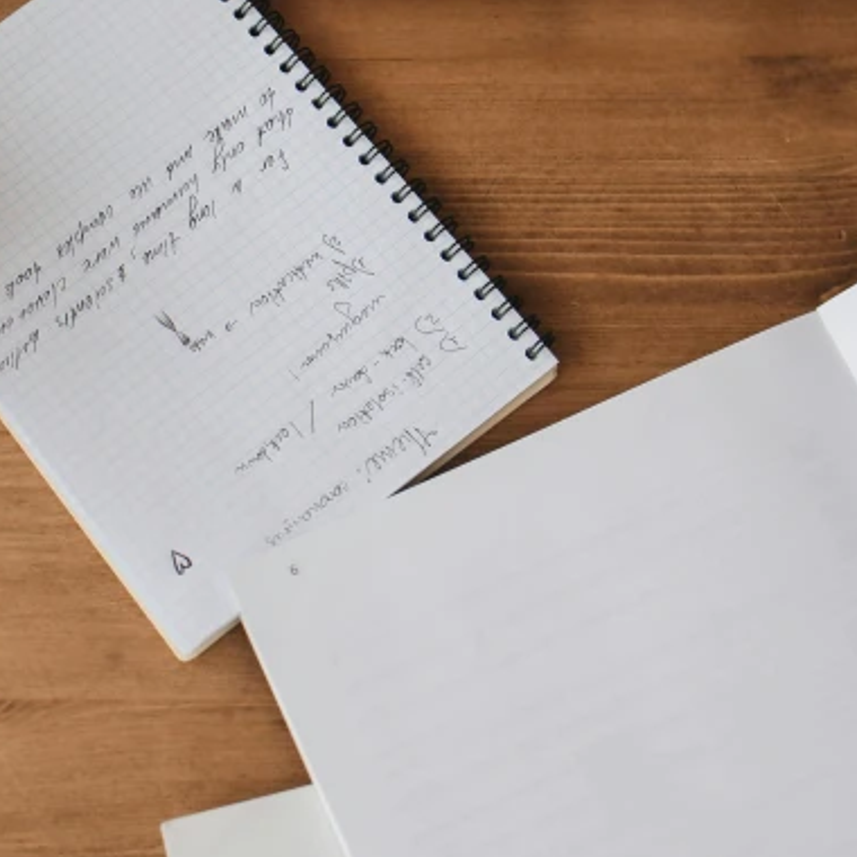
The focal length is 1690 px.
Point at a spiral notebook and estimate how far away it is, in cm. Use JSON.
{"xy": [199, 276], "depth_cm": 60.3}
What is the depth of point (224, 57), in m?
0.63
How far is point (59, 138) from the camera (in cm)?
61.9
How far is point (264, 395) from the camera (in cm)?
59.0
